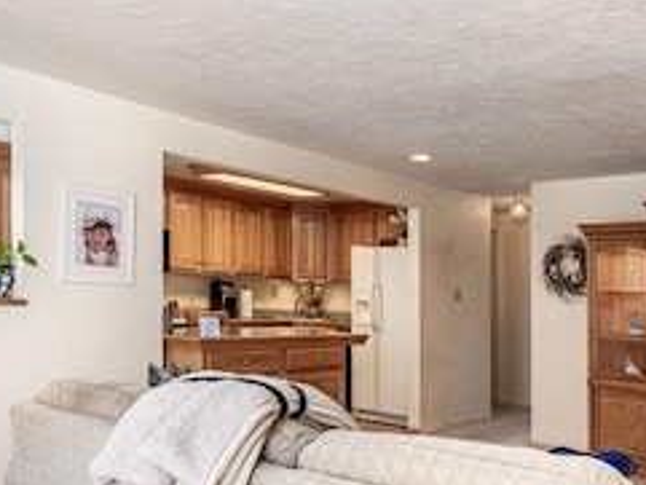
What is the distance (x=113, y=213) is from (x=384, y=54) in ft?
5.79

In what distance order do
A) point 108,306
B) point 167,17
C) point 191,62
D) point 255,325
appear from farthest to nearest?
point 255,325 > point 108,306 > point 191,62 > point 167,17

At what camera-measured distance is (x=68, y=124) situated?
3796mm

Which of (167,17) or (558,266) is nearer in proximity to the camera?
(167,17)

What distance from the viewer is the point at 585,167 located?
5233 millimetres

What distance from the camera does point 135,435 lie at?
174 centimetres

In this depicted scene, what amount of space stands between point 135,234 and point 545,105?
2.30 m

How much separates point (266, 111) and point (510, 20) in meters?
1.73

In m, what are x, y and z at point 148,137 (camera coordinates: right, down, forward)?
(-0.93, -0.56, 4.14)

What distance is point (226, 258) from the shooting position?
6495mm

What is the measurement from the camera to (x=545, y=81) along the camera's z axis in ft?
10.8

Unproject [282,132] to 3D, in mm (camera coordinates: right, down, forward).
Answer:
(-220, -665, 4541)

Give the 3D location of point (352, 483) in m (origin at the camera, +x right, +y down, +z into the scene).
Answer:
(0.07, 0.50, 1.44)

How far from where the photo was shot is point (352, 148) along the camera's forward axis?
4.93m

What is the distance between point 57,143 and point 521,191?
4.20 m

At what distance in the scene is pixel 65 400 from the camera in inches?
93.1

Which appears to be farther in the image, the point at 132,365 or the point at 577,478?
the point at 132,365

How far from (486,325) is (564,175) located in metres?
1.98

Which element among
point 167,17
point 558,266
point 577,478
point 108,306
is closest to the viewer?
point 577,478

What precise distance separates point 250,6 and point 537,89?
59.3 inches

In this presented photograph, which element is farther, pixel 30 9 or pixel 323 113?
pixel 323 113

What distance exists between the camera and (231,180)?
5.92 m

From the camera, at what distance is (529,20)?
2600 mm
